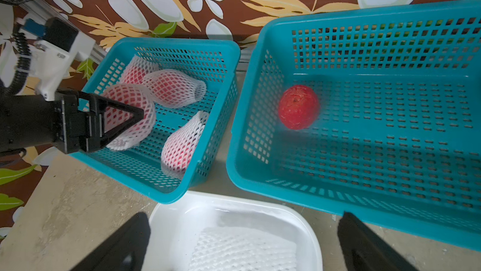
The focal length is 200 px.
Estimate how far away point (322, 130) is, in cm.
34.2
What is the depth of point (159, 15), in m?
0.441
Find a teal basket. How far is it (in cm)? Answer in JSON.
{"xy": [411, 154], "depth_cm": 28.4}
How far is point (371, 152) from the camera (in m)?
0.301
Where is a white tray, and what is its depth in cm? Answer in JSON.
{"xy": [178, 220], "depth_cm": 34.6}
